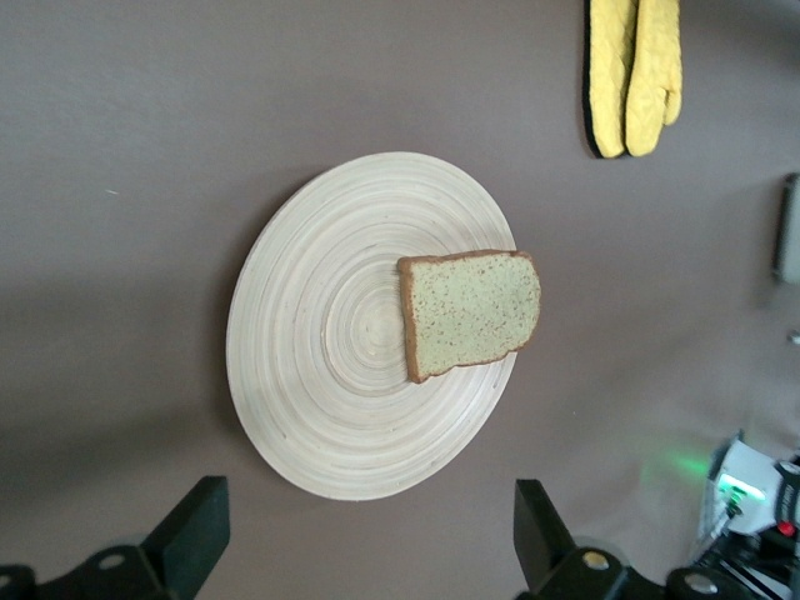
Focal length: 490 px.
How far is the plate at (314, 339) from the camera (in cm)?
41.6
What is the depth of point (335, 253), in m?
0.380
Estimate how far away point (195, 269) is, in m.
0.335
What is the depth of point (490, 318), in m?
0.464
